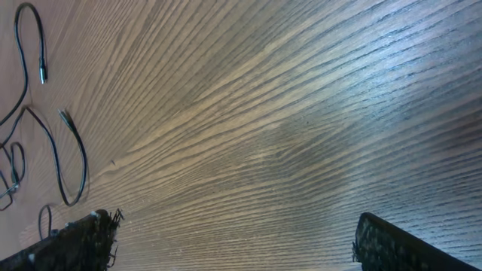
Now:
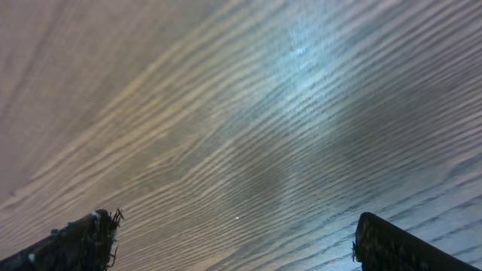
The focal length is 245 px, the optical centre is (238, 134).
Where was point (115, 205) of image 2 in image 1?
[207, 191]
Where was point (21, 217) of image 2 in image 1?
[118, 184]
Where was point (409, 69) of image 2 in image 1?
out of view
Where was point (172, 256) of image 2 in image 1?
[266, 255]
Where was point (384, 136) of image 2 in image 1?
out of view
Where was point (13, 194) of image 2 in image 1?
[113, 162]
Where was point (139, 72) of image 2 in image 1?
[255, 52]
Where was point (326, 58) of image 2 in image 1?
out of view
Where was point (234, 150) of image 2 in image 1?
[368, 154]
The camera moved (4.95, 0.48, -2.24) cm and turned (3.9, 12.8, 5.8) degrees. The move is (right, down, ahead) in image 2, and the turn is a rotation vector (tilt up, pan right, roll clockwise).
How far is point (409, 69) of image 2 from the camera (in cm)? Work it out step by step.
In image 1: out of view, so can't triangulate
Depth ≈ 13.8 cm
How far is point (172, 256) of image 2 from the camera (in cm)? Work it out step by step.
In image 1: (266, 255)
Lens distortion: small
Corrected for the turn = (266, 255) rotated by (-3.9, -12.8, -5.8) degrees = (224, 275)
Disparity in x = 224 − 172 = 52 px
Pixels from centre = 224 − 238 = -14 px
Depth = (focal length × move right − pixels from centre × move ahead) ÷ disparity = (245 × 4.95 − (-14) × (-2.24)) ÷ 52 = (1212.75 − 31.36) ÷ 52 = 1181.39 ÷ 52 = 22.7 cm
